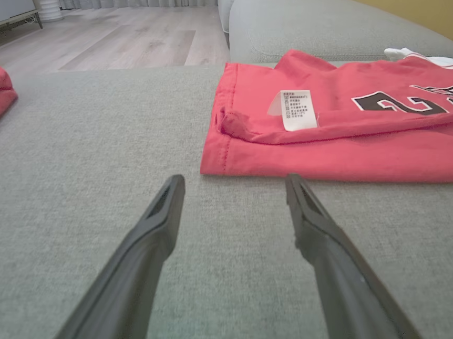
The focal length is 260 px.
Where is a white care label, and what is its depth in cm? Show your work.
Pixel: (297, 110)
Edges: (294, 90), (300, 129)
Apparent size = √((300 - 294)² + (129 - 90)²) = 39 px
Actual size ≈ 3.3 cm
Depth = focal length · actual size / apparent size = 260 · 3.3 / 39 = 22.0 cm
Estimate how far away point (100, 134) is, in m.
0.224
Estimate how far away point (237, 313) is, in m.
0.121
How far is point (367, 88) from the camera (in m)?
0.271
